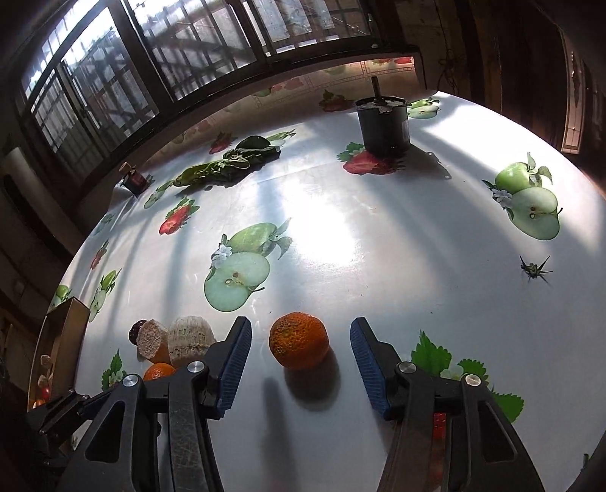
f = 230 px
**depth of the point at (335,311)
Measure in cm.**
13.7cm or so.

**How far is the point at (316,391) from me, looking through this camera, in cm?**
Approximately 11.0cm.

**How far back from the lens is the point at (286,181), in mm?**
About 252mm from the camera.

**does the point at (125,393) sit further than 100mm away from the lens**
no

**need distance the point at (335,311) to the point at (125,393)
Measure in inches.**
~4.7in

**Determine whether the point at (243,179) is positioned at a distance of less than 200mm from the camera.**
no

